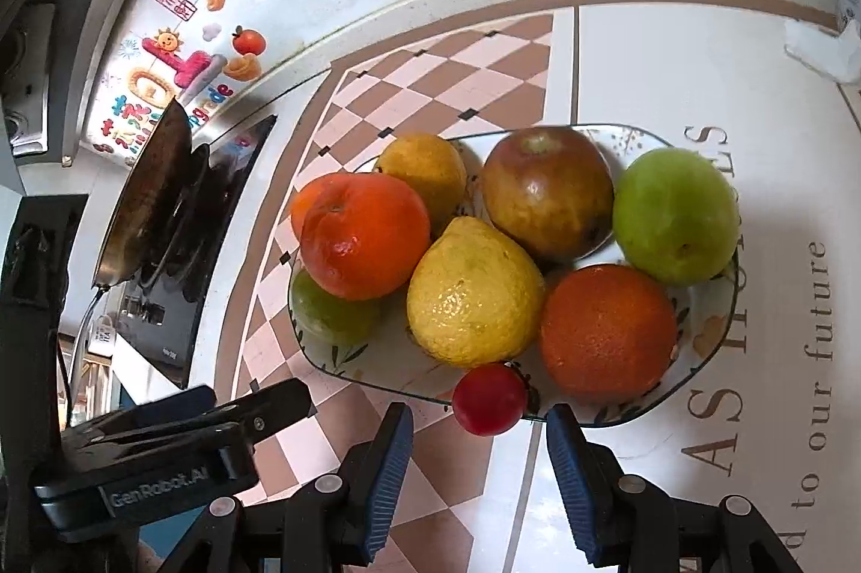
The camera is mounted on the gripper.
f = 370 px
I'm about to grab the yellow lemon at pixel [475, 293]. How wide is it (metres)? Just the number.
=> 0.056
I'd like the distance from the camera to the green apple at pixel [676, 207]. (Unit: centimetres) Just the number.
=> 11.2
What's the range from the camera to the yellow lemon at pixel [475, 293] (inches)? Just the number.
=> 5.5
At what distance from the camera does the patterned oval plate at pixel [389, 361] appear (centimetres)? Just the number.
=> 20.8
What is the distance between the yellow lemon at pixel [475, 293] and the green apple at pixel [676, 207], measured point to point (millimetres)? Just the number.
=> 80
